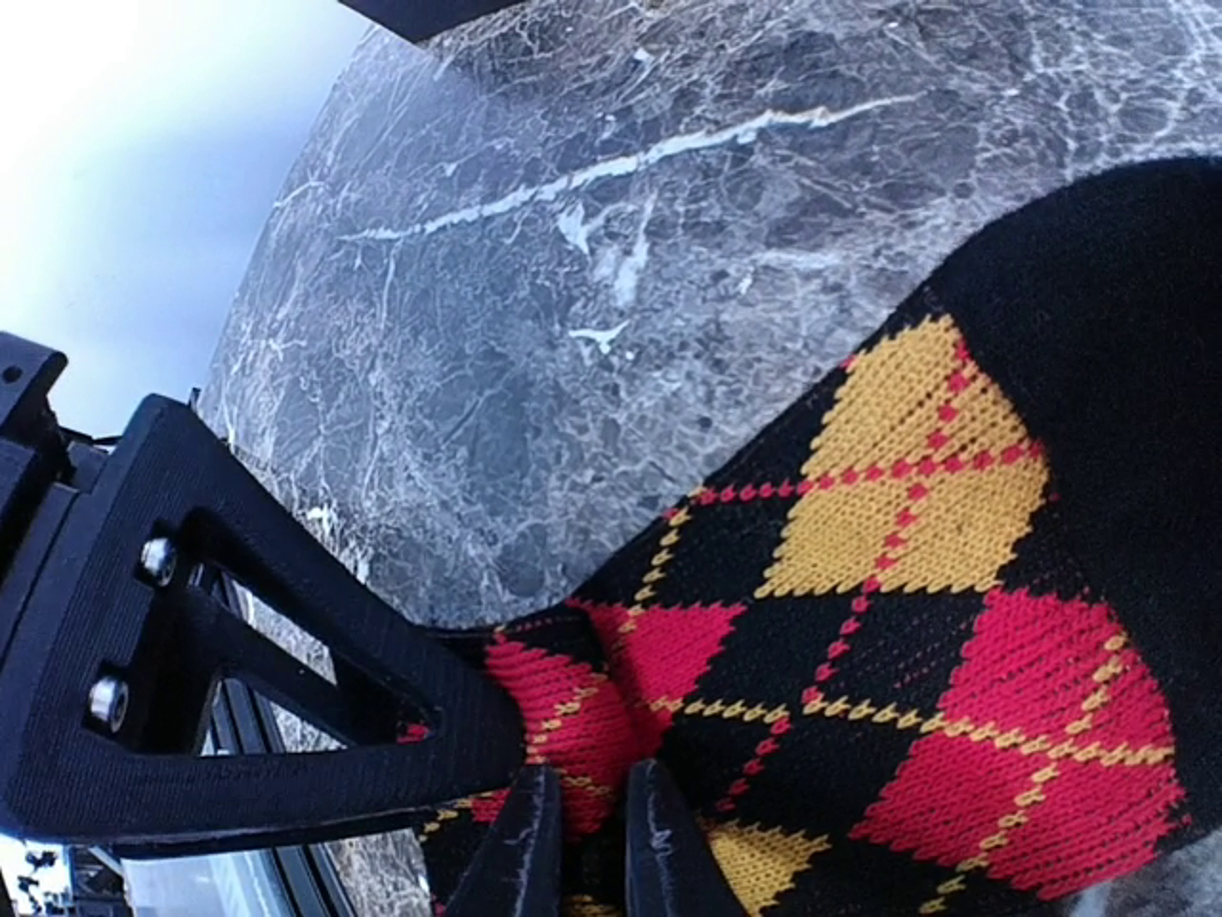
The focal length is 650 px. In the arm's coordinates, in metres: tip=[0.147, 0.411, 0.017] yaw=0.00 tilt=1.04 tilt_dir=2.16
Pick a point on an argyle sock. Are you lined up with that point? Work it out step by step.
Argyle sock: pixel (909, 650)
Where the gripper would land, going straight down: (595, 791)
Gap right in the image ~ 0.049 m
Gap up in the image ~ 0.020 m
Image right, in the arm's axes = (cos(yaw), sin(yaw)) = (cos(0.00), sin(0.00)) = (1.000, 0.000)
Image up, in the arm's axes = (-sin(yaw), cos(yaw)) = (0.000, 1.000)
Move = gap right * image right + gap up * image up = 0.049 * (1.000, 0.000) + 0.020 * (0.000, 1.000) = (0.049, 0.020) m
Target = tip + move = (0.147, 0.411) + (0.049, 0.020) = (0.196, 0.431) m
Distance to move = sqrt(0.049**2 + 0.020**2) = 0.053 m
Lined up (within 0.02 m)? 0.053 >= 0.02, so no
